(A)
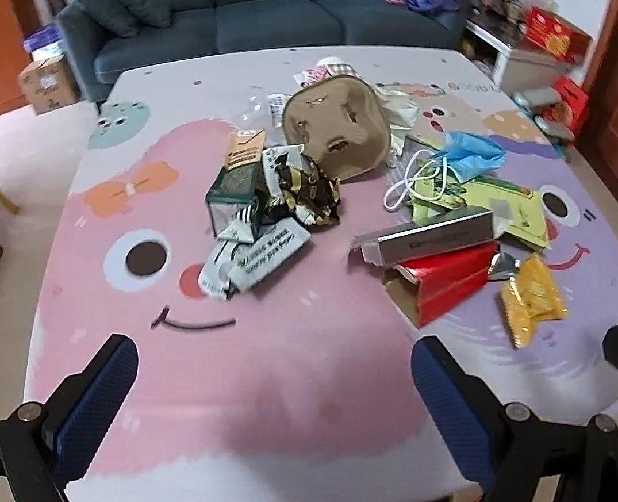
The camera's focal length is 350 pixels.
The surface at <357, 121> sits 28 centimeters from the camera.
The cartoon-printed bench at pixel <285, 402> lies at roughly 21 centimeters from the camera.
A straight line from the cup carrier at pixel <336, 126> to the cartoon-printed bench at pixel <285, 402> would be 21 centimeters long.
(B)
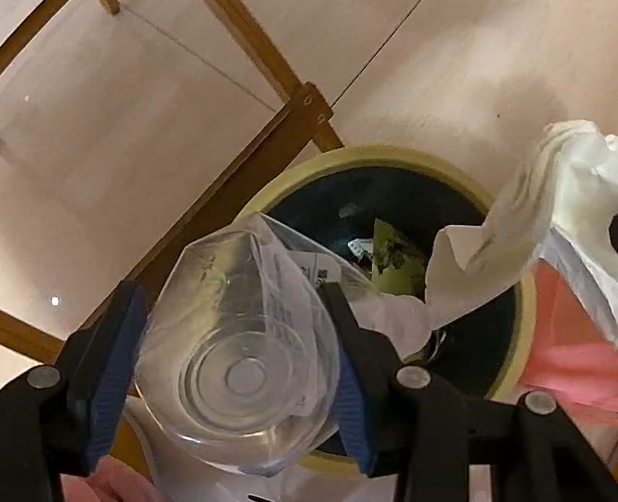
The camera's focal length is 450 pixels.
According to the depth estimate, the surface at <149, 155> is 65 centimeters from the camera.
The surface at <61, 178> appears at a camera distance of 66 centimeters.
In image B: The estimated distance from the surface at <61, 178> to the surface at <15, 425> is 72 centimeters.
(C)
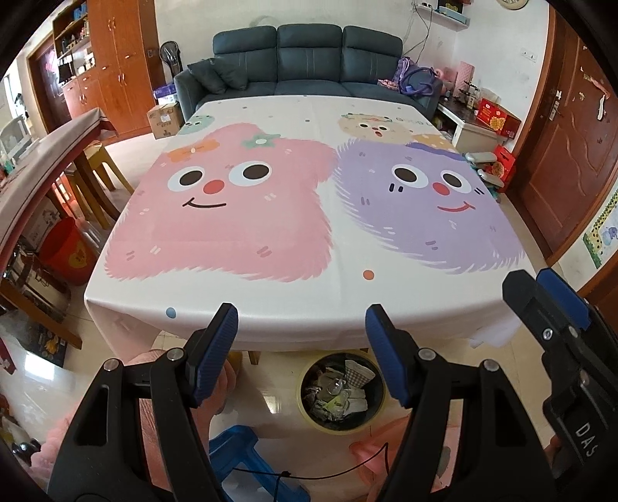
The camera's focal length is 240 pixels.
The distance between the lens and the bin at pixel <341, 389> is 56 centimeters.
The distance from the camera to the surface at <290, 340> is 22 centimeters.
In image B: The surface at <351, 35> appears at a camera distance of 60 centimeters.
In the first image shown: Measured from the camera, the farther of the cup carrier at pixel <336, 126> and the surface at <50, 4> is the surface at <50, 4>.
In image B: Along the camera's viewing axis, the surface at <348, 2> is 61 centimeters out.
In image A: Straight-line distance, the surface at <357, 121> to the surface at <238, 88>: 22 centimeters.
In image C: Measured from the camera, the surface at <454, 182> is 33 centimeters away.
